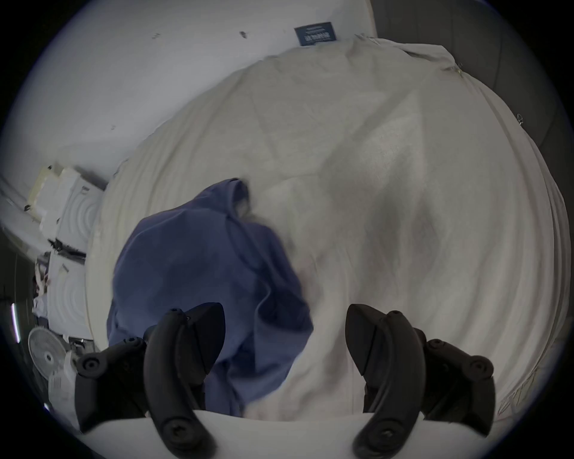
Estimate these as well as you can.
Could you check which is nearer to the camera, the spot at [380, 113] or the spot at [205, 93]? The spot at [380, 113]
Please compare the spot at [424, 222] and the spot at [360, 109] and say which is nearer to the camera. The spot at [424, 222]
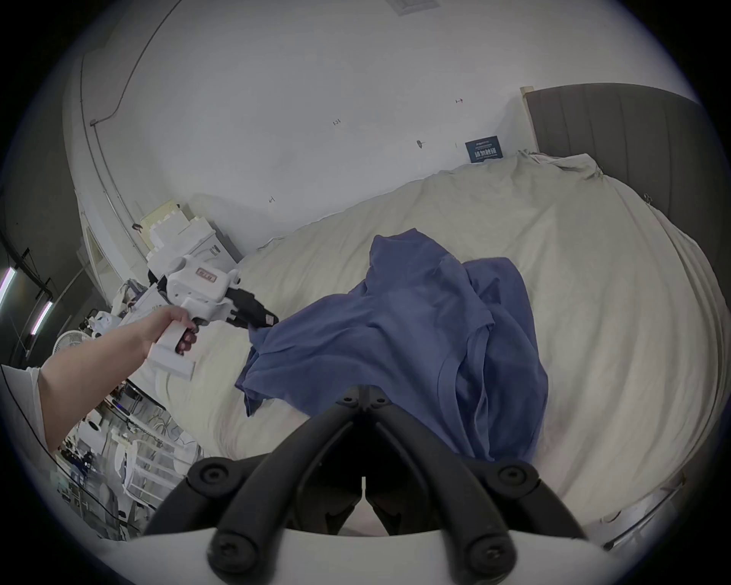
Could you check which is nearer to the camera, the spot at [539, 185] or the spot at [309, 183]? The spot at [539, 185]
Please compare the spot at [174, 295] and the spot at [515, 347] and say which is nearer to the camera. The spot at [515, 347]
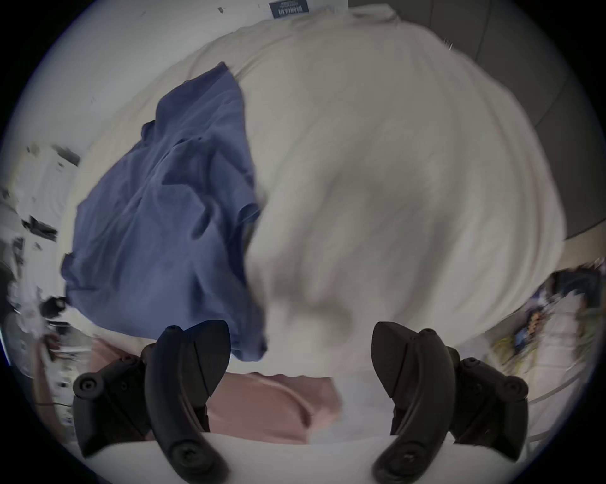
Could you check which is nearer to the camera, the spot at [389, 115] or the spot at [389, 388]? The spot at [389, 388]
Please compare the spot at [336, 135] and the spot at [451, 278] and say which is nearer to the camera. The spot at [451, 278]
